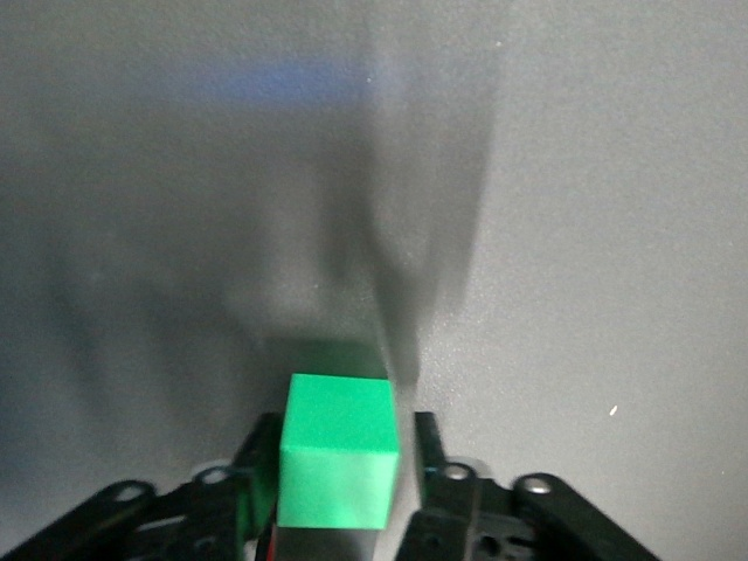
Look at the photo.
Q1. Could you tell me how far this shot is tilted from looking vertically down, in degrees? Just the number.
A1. 28

